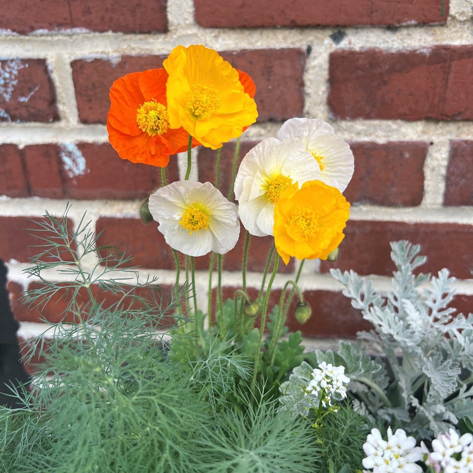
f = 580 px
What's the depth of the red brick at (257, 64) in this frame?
approx. 53.8 centimetres
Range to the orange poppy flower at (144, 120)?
approx. 40.1 centimetres
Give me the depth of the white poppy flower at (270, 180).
approx. 40.6 centimetres
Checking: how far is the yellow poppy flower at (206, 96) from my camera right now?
approx. 39.4 centimetres
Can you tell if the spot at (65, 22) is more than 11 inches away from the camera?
yep
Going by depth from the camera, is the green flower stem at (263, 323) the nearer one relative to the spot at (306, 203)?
nope
